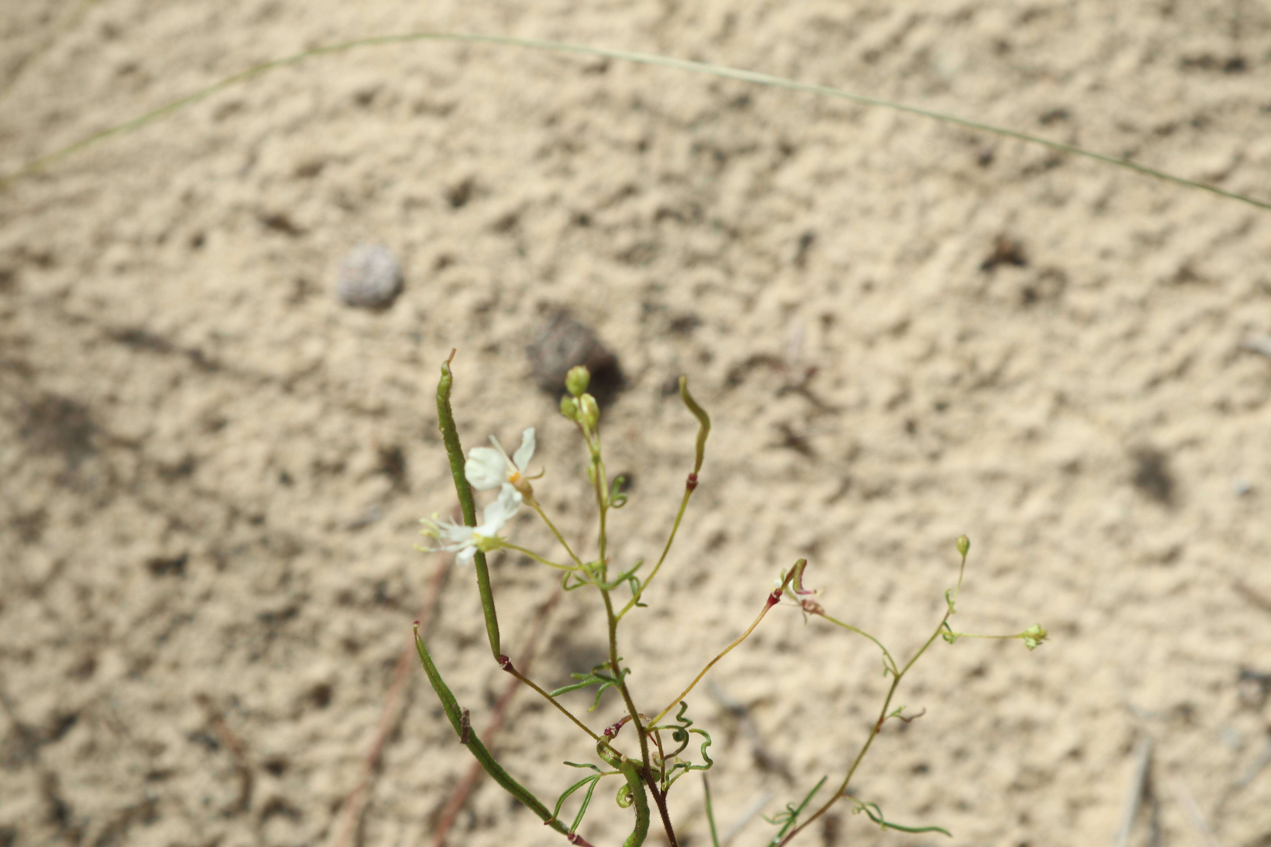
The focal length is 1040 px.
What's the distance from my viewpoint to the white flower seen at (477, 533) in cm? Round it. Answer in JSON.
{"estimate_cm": 13}
